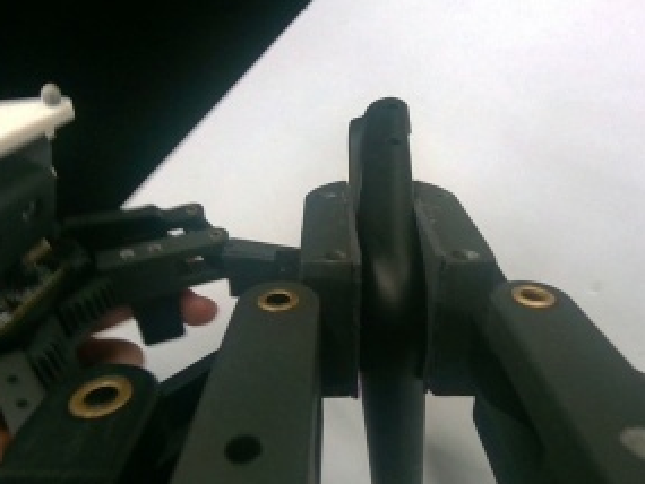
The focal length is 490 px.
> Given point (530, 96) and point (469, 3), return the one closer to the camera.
Point (530, 96)
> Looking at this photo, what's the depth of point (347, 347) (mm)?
~85 mm
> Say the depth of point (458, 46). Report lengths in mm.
~359 mm
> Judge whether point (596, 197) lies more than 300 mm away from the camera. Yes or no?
No
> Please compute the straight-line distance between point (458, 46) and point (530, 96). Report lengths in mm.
~86 mm
